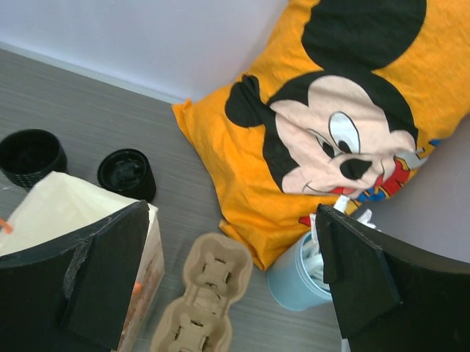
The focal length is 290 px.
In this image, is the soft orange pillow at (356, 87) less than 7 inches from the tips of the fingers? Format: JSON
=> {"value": false}
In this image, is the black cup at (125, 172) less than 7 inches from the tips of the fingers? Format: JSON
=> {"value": false}
